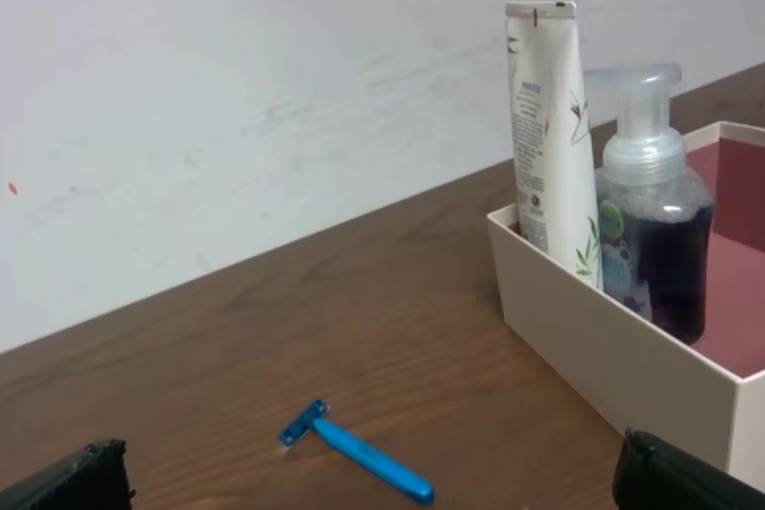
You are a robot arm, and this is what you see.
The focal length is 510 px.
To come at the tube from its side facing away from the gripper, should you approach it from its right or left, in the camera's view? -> Right.
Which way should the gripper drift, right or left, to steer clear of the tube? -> Left.
